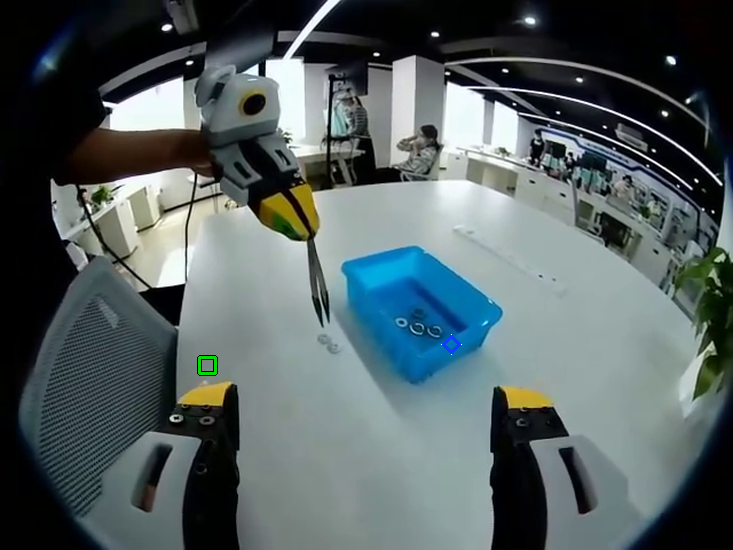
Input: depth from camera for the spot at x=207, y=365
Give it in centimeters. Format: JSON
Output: {"result_cm": 21.9}
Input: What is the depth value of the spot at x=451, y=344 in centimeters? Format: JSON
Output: {"result_cm": 19.7}
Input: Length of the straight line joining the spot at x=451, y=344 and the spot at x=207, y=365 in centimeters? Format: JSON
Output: {"result_cm": 25.9}
